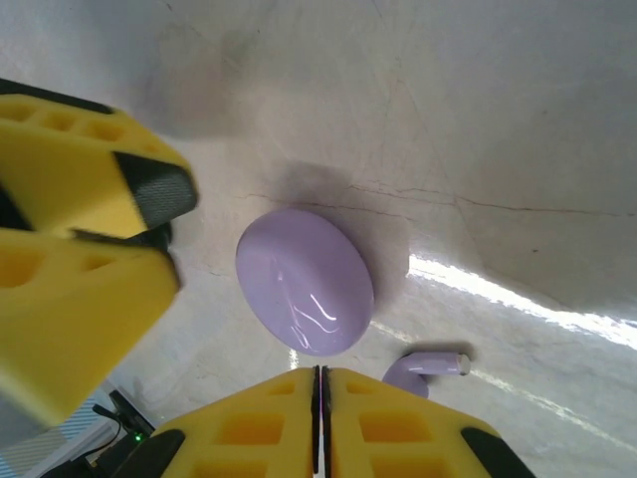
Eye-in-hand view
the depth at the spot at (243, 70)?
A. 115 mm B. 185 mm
A
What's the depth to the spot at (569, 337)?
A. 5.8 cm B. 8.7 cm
B
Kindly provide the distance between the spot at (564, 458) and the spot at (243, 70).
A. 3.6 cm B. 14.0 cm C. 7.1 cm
B
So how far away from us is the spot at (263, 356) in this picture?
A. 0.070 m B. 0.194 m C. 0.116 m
B
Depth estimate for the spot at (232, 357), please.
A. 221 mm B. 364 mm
A
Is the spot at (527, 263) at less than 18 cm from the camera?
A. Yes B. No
A
